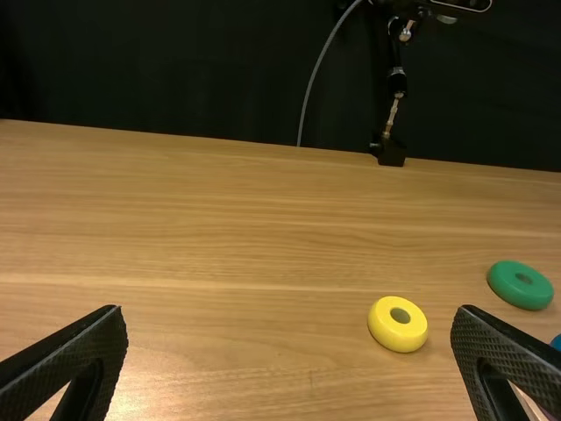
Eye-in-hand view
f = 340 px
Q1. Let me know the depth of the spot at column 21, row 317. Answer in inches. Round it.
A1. ~10 in

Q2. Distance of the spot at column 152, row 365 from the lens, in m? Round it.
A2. ~0.24 m

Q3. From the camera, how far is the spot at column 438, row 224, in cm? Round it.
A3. ~45 cm

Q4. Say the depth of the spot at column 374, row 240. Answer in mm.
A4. ~401 mm

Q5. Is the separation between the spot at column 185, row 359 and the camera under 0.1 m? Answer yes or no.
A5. no

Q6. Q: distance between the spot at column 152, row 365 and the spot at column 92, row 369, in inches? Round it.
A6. ~8 in

